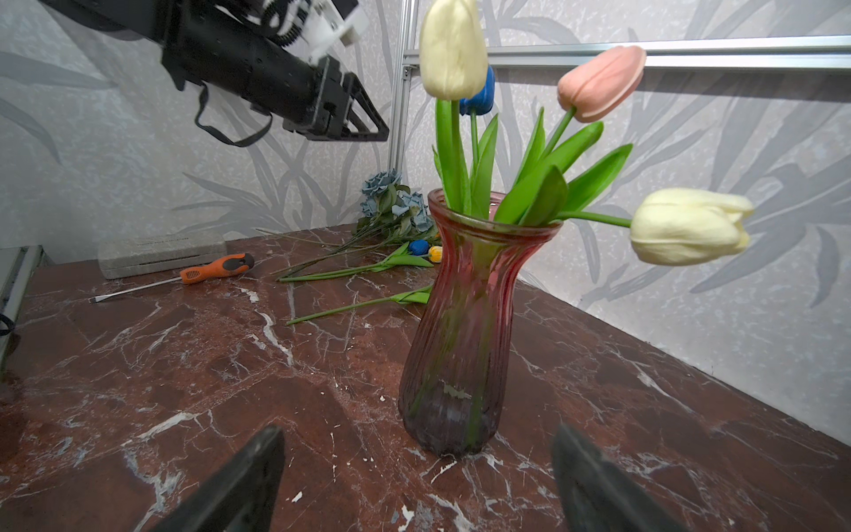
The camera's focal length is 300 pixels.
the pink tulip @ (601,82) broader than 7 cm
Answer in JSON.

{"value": false}

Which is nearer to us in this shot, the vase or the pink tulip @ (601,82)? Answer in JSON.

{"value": "pink tulip"}

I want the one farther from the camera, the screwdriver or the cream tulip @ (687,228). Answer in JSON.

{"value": "screwdriver"}

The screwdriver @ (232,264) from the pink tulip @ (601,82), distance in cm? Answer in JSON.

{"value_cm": 52.4}

